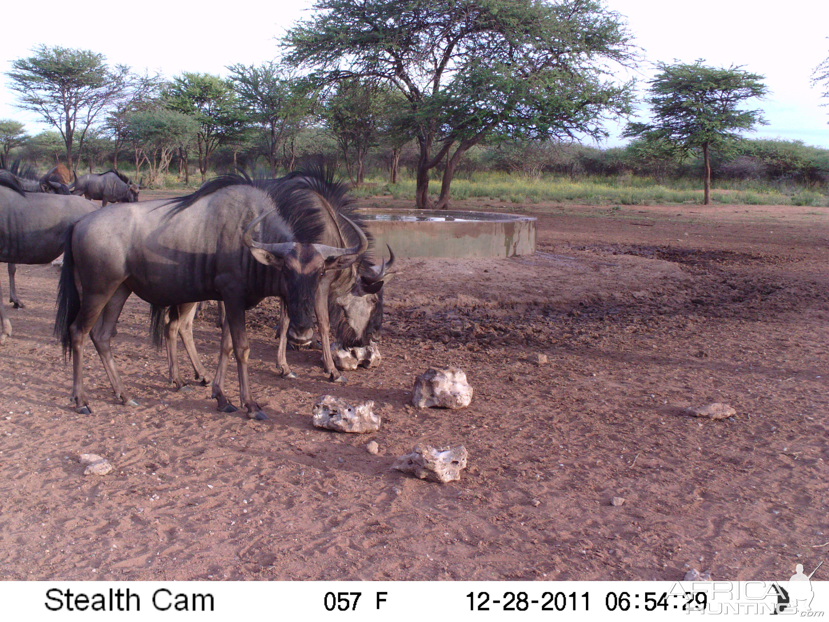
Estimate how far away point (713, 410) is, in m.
4.371
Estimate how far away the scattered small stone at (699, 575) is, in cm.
258.6
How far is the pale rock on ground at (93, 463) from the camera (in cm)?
351.6
